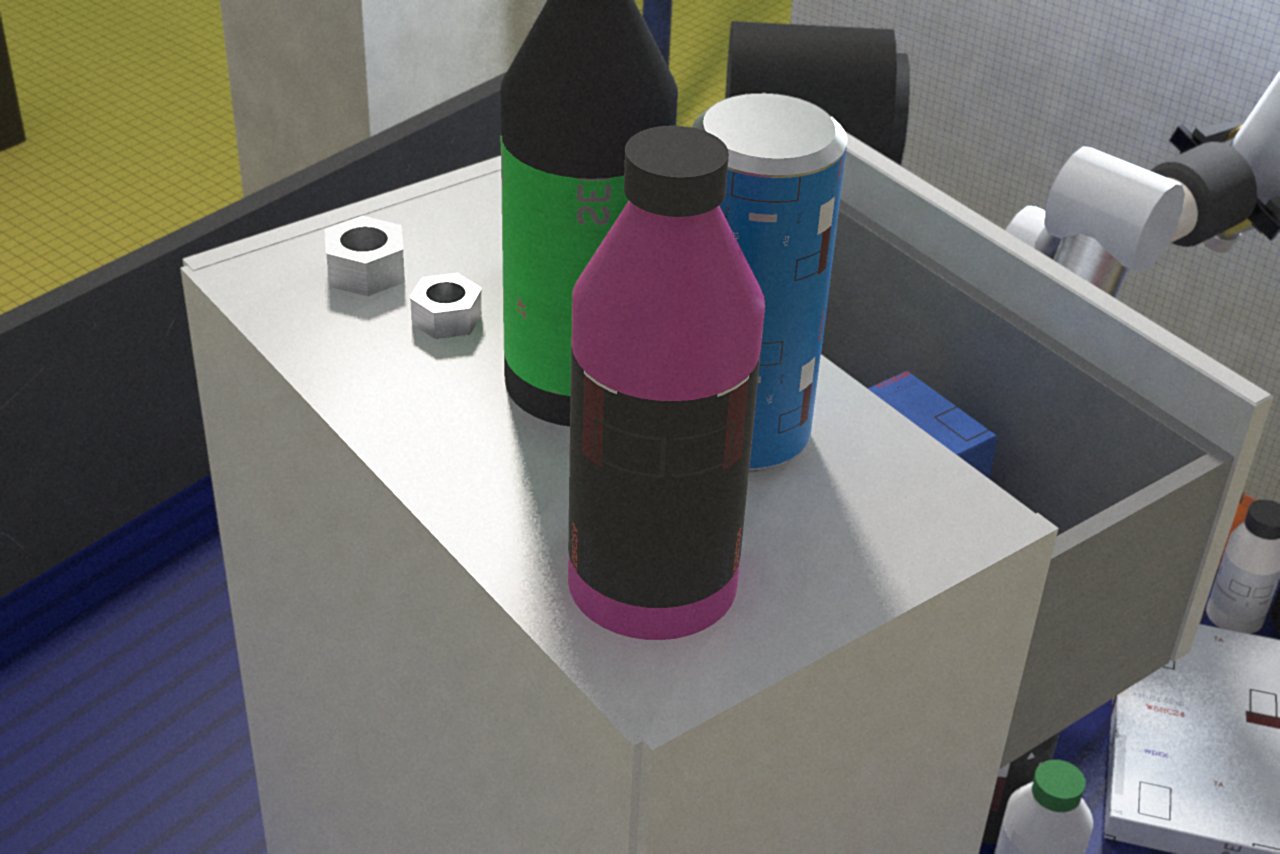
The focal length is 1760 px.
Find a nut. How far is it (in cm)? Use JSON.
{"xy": [365, 256], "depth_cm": 73.6}
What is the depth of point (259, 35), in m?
2.126
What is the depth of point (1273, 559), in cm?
128.4
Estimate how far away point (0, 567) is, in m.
1.297
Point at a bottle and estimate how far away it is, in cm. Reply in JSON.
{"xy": [1248, 571], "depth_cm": 129.2}
